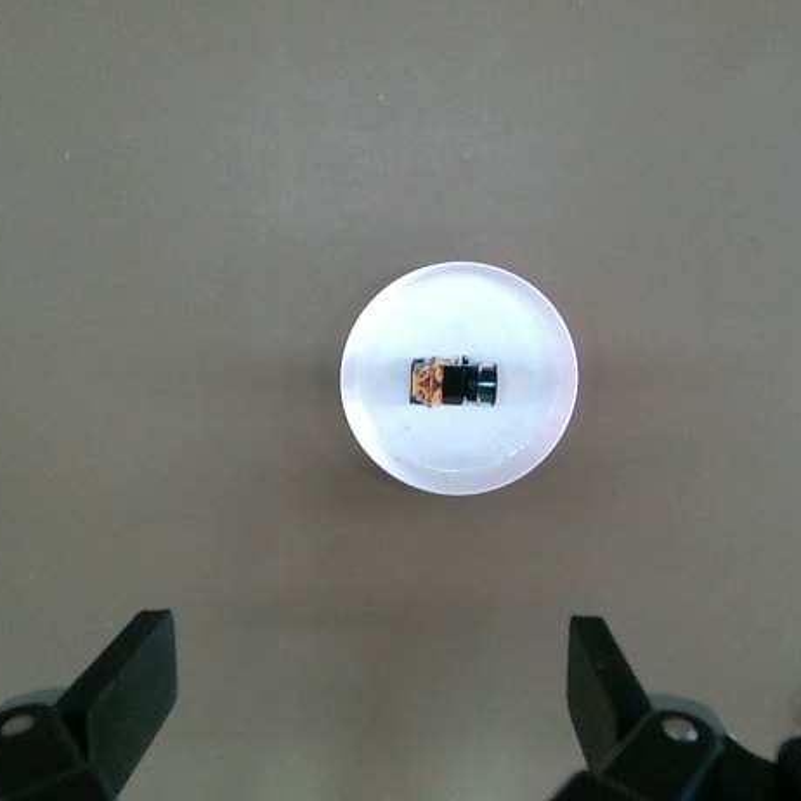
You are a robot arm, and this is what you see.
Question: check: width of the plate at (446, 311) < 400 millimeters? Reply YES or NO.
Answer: YES

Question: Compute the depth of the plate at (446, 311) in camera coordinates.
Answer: The plate at (446, 311) sits about 20.7 inches away.

